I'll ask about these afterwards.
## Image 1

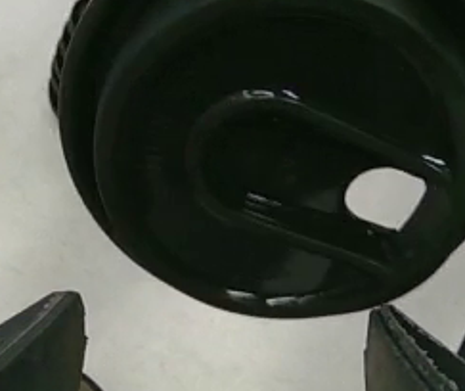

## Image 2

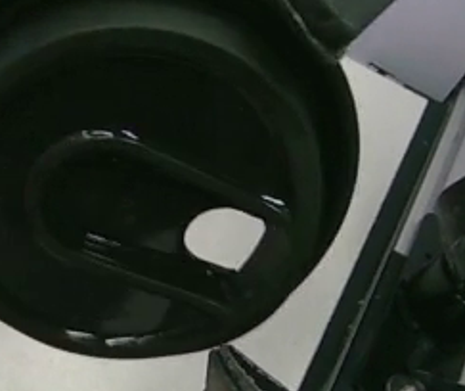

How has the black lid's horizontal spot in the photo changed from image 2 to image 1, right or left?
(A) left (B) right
B
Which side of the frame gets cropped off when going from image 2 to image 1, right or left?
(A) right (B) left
A
